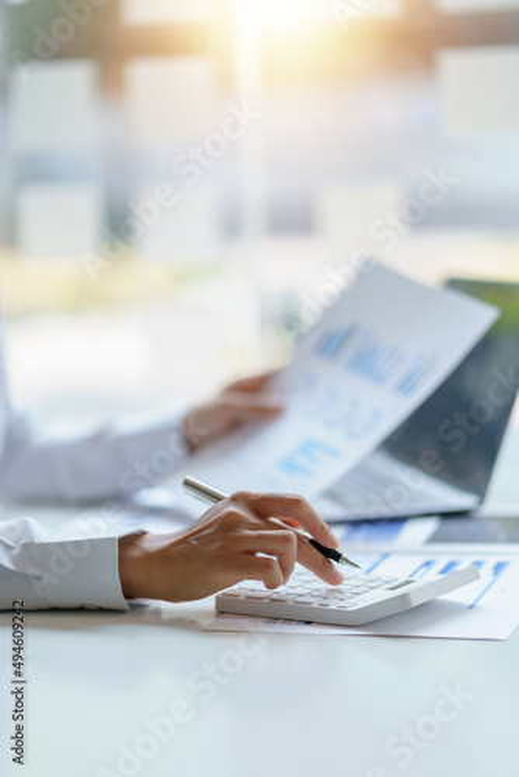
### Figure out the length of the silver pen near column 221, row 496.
13.5 cm

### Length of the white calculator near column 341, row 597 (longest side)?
16.8 cm

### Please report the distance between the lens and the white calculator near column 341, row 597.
114.4 cm

